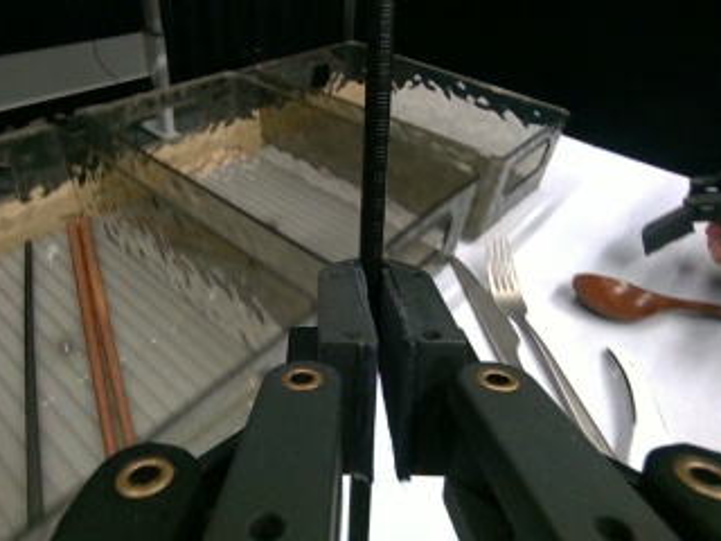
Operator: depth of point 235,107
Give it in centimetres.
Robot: About 46.3 cm.
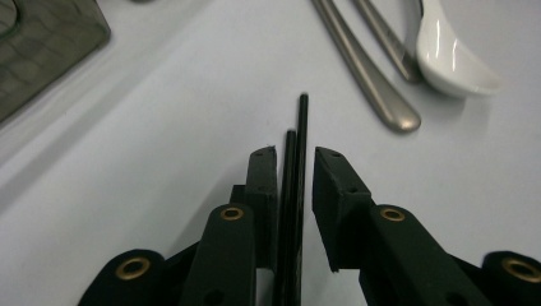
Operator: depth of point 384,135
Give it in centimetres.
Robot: About 14.5 cm.
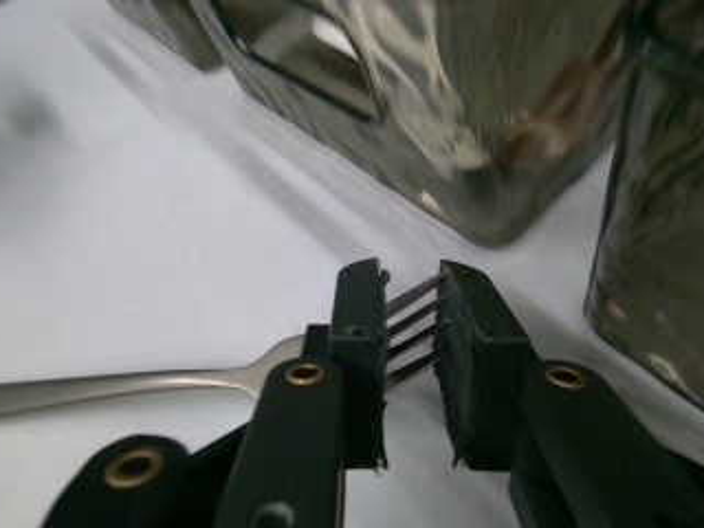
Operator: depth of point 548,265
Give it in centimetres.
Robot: About 12.6 cm.
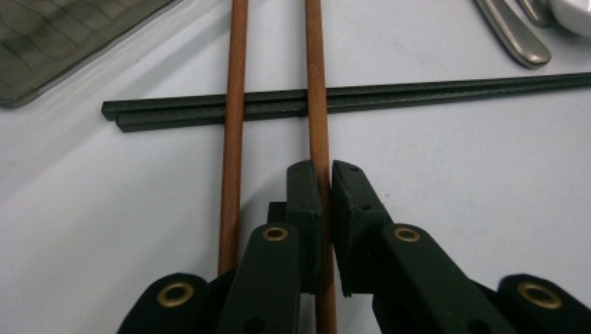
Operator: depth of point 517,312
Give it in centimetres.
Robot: About 5.1 cm.
